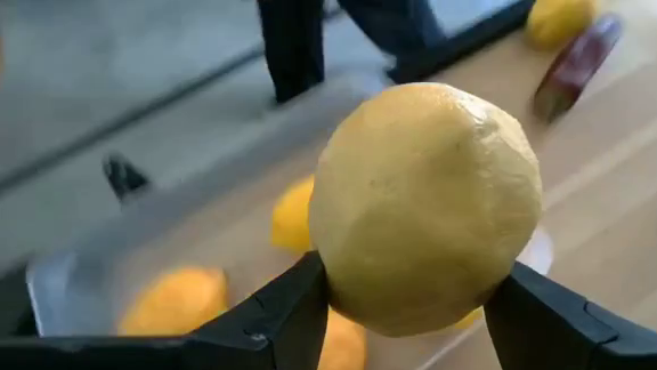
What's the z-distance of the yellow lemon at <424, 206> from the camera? 2.9 inches
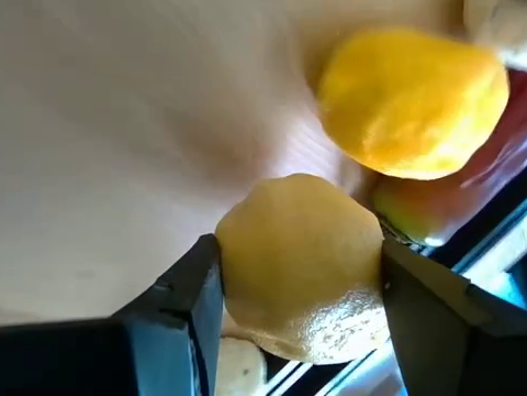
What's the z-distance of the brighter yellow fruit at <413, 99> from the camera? 4.0 inches
